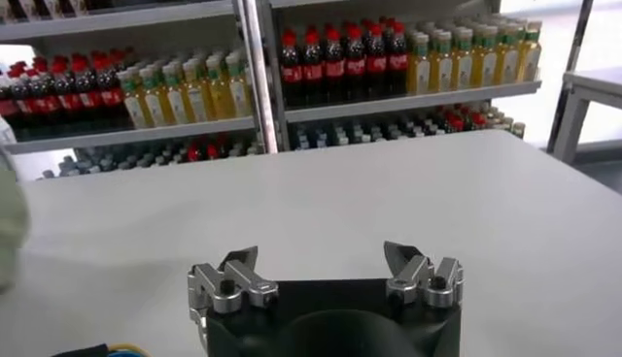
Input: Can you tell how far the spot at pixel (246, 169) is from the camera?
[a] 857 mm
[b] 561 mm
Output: b
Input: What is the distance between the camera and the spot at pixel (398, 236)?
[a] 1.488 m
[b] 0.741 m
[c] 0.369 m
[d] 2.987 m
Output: c
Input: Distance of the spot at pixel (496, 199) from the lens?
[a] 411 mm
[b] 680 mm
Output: a
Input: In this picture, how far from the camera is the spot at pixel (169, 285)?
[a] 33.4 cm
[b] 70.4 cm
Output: a
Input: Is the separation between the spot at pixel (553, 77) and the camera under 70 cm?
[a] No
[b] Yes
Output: a
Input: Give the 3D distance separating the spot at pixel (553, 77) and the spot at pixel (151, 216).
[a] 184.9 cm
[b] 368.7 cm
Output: a
